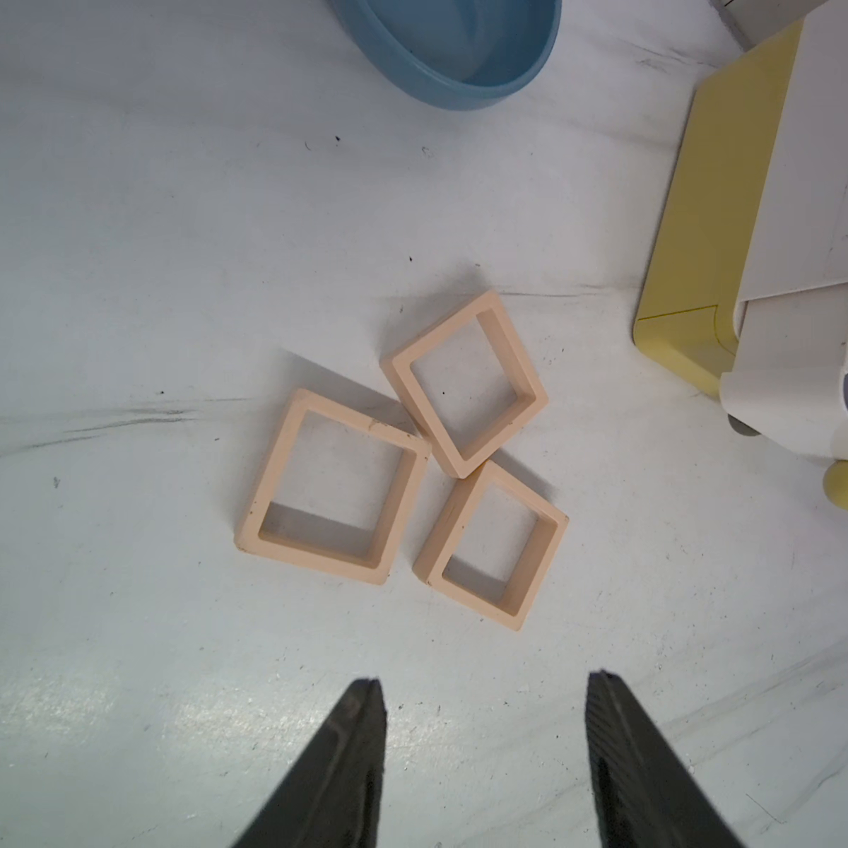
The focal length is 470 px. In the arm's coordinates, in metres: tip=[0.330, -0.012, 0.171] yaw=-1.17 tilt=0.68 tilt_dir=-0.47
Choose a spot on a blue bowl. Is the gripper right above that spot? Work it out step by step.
Blue bowl: pixel (461, 54)
Spot straight below the gripper: (298, 523)
Gap right in the picture ≈ 0.080 m
Gap up in the picture ≈ 0.220 m
Picture right, in the arm's axes = (cos(yaw), sin(yaw)) = (cos(-1.17), sin(-1.17)) = (0.390, -0.921)
Picture up, in the arm's axes = (-sin(yaw), cos(yaw)) = (0.921, 0.390)
Move = gap right * picture right + gap up * picture up = 0.080 * (0.390, -0.921) + 0.220 * (0.921, 0.390) = (0.234, 0.012) m
Target = tip + move = (0.330, -0.012) + (0.234, 0.012) = (0.564, 0.000) m
Distance to move = sqrt(0.234^2 + 0.012^2) = 0.234 m
Lined up (within 0.02 m)? 0.234 >= 0.02, so no
